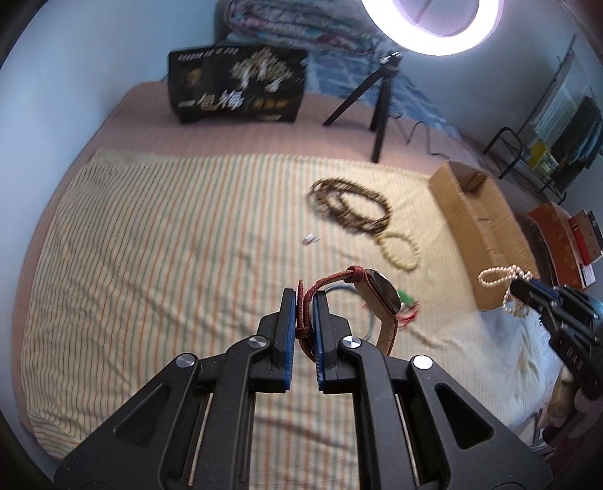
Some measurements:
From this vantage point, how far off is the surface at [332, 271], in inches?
10.1 inches
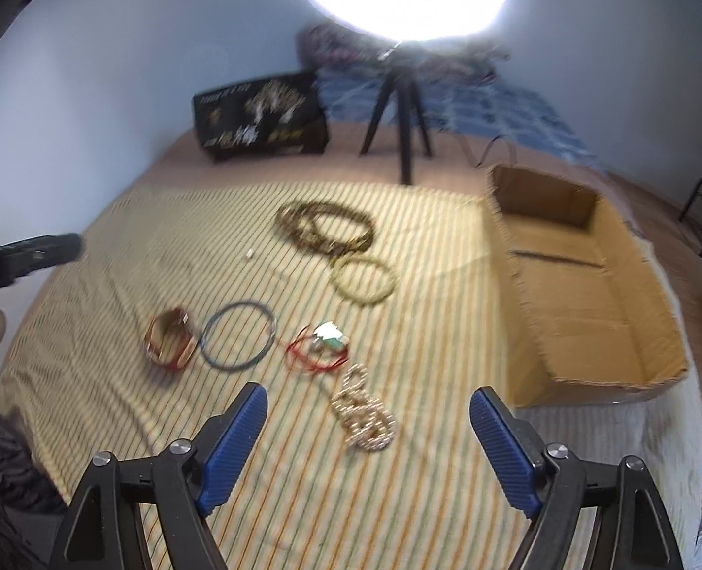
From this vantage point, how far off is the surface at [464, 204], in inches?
14.0 inches
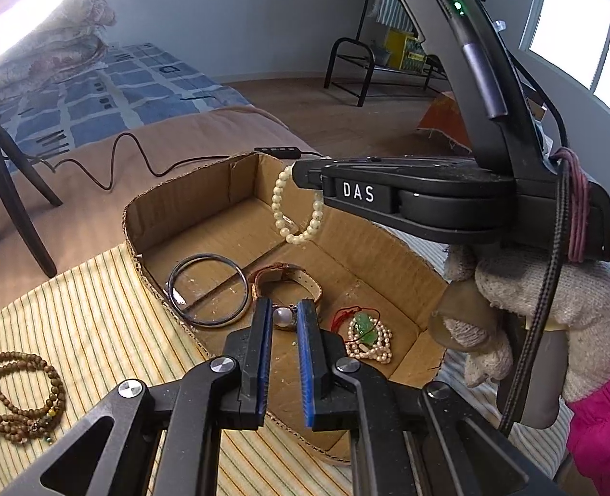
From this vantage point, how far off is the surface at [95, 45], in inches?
24.0 inches
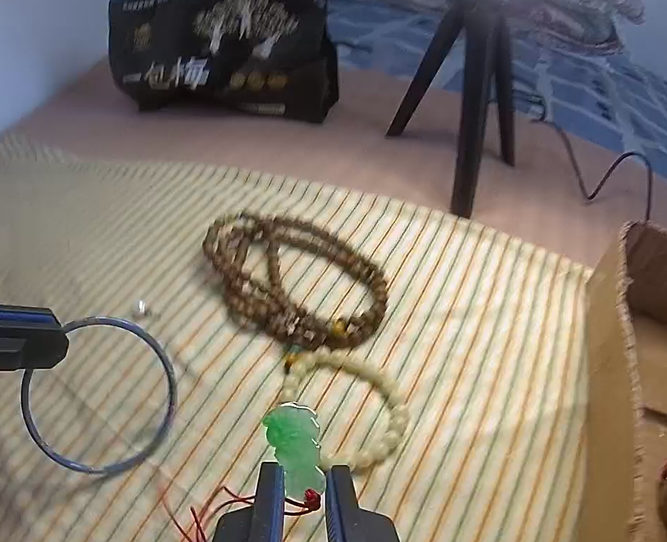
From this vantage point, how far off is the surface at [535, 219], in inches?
12.5 inches
